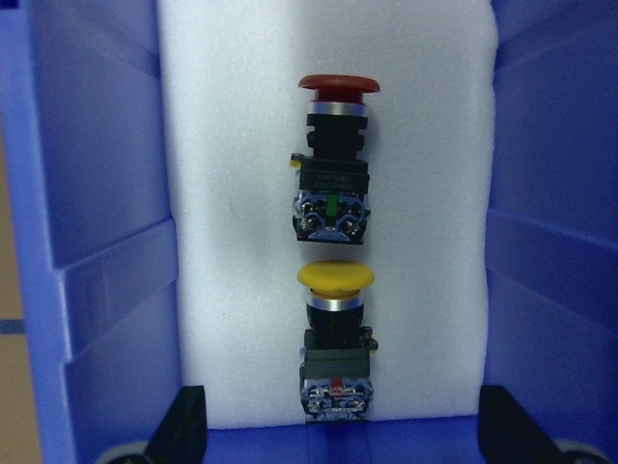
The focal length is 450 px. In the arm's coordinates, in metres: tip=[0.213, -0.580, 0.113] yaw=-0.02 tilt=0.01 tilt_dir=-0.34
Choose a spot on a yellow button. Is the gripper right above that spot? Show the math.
Yellow button: at (333, 279)
Spot straight below the gripper: (335, 335)
Gap right in the picture ~ -0.002 m
Gap up in the picture ~ 0.028 m
Picture right, in the arm's axes = (cos(yaw), sin(yaw)) = (cos(-0.02), sin(-0.02)) = (1.000, -0.020)
Picture up, in the arm's axes = (-sin(yaw), cos(yaw)) = (0.020, 1.000)
Move = gap right * picture right + gap up * picture up = -0.002 * (1.000, -0.020) + 0.028 * (0.020, 1.000) = (-0.001, 0.028) m
Target = tip + move = (0.213, -0.580) + (-0.001, 0.028) = (0.212, -0.552) m
Length of the move = sqrt((-0.001)**2 + 0.028**2) = 0.028 m
Lined up (within 0.02 m)? 0.028 >= 0.02, so no
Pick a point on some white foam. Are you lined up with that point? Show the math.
White foam: at (237, 57)
Spot straight below the gripper: (335, 335)
Gap right in the picture ~ -0.047 m
Gap up in the picture ~ 0.139 m
Picture right, in the arm's axes = (cos(yaw), sin(yaw)) = (cos(-0.02), sin(-0.02)) = (1.000, -0.020)
Picture up, in the arm's axes = (-sin(yaw), cos(yaw)) = (0.020, 1.000)
Move = gap right * picture right + gap up * picture up = -0.047 * (1.000, -0.020) + 0.139 * (0.020, 1.000) = (-0.044, 0.140) m
Target = tip + move = (0.213, -0.580) + (-0.044, 0.140) = (0.169, -0.440) m
Length of the move = sqrt((-0.044)**2 + 0.140**2) = 0.147 m
Lined up (within 0.02 m)? 0.147 >= 0.02, so no
